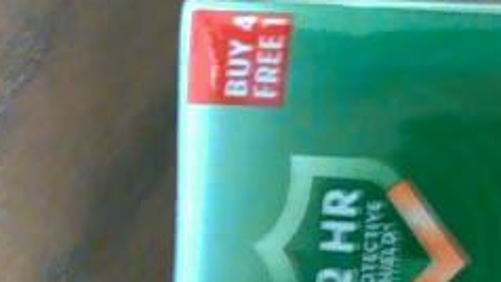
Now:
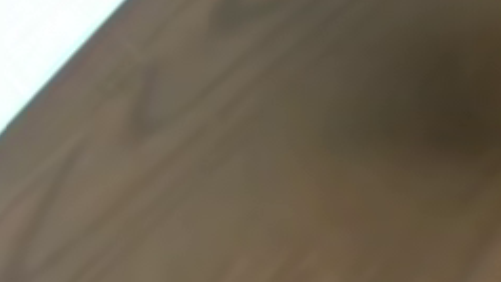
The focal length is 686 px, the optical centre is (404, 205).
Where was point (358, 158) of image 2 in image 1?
out of view
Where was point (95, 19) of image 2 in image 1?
out of view
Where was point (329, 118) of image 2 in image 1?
out of view
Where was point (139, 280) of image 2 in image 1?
out of view
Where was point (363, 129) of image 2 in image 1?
out of view
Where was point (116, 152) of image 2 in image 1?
out of view
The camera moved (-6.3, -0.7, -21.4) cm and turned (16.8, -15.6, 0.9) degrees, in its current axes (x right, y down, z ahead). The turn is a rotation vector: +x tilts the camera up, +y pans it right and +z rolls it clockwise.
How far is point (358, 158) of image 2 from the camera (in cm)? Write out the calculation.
Match in image 1: out of view, so can't triangulate
Depth by eye ≈ 37.4 cm
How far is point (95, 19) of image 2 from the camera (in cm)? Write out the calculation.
Match in image 1: out of view, so can't triangulate
Depth by eye ≈ 46.6 cm
